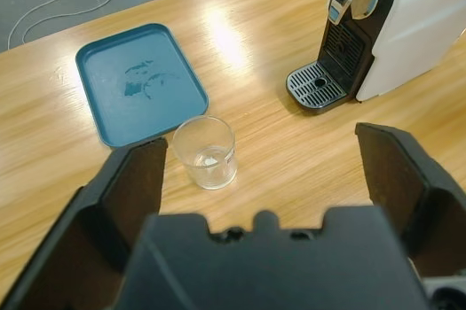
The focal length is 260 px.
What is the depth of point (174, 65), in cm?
46.4
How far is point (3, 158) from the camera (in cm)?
38.6
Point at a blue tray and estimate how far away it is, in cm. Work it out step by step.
Pixel: (143, 88)
Edge pixels: (88, 100), (190, 66)
Apparent span = sqrt((190 - 88)^2 + (100 - 66)^2) = 108 px
Real span: about 17.3 cm
Distance = focal length * real span / apparent span = 260 * 17.3 / 108 = 41.6 cm
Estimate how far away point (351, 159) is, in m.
0.391
